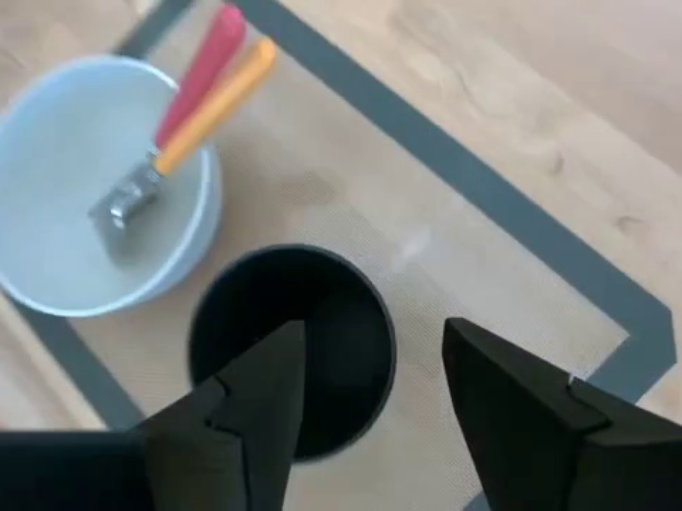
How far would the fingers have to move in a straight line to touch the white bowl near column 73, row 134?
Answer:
26.7 centimetres.
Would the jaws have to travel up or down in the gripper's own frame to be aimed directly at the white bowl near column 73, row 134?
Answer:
Up.
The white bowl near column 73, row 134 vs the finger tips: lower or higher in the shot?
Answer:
Higher.
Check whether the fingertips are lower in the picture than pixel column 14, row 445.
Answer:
No.
